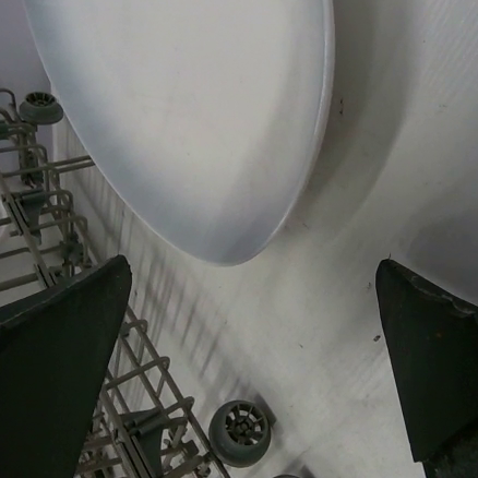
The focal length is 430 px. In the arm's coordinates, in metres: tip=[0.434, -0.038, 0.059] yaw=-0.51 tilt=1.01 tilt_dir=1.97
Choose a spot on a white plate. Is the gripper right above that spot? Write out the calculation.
White plate: at (189, 62)
Going straight down, the gripper lands at: (340, 241)
Gap right in the picture ≈ -0.104 m
Gap up in the picture ≈ 0.070 m
Picture right, in the arm's axes = (cos(yaw), sin(yaw)) = (cos(-0.51), sin(-0.51)) = (0.873, -0.488)
Picture up, in the arm's axes = (-sin(yaw), cos(yaw)) = (0.488, 0.873)
Move = gap right × picture right + gap up × picture up = -0.104 × (0.873, -0.488) + 0.070 × (0.488, 0.873) = (-0.057, 0.112) m
Goal = tip + move = (0.434, -0.038) + (-0.057, 0.112) = (0.377, 0.074) m
Length of the move = √((-0.057)² + 0.112²) = 0.126 m
Lined up (within 0.02 m)? 0.126 ≥ 0.02, so no
